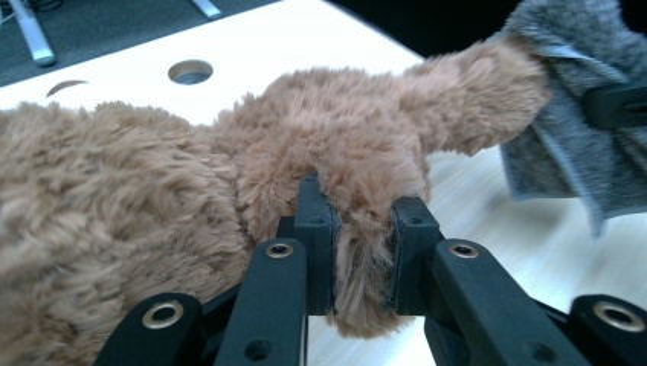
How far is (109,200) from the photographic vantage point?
85 millimetres

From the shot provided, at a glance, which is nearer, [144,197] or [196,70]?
[144,197]

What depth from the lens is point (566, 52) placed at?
0.181 metres

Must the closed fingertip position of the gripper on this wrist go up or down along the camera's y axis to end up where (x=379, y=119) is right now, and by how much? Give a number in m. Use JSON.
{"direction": "up", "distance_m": 0.034}

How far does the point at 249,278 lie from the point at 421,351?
19.5 centimetres

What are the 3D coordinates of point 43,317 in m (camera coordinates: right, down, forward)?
(-0.065, 0.032, 0.077)

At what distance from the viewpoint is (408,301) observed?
0.085 meters

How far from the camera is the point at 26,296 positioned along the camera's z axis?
75 mm

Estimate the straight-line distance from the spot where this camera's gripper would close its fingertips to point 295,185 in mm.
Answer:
21

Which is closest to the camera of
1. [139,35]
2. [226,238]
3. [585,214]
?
[226,238]

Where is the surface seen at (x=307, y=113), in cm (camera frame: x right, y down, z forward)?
(-0.7, -3.1, 15.0)

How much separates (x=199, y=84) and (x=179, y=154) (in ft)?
0.967

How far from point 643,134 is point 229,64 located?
0.372 meters

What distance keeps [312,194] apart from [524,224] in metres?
0.264

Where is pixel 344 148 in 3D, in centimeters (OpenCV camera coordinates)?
(0.7, -1.1, 11.1)

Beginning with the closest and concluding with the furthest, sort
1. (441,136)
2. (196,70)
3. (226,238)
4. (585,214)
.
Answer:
1. (226,238)
2. (441,136)
3. (585,214)
4. (196,70)

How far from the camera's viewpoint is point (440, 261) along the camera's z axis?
7.2cm

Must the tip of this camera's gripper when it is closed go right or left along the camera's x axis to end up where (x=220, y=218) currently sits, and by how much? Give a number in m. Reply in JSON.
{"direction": "left", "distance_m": 0.042}

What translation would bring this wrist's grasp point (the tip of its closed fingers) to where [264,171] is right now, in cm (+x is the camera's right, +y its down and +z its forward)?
(-3.1, -1.0, 0.4)

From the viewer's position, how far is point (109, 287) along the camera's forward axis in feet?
0.272

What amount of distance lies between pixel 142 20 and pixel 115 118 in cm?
188.8

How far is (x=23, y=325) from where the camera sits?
0.075 metres

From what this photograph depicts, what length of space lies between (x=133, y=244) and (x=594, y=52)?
0.773 feet

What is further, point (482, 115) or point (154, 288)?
point (482, 115)

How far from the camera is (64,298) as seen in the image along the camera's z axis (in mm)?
79

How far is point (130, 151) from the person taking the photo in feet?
0.300

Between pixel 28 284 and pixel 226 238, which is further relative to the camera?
pixel 226 238
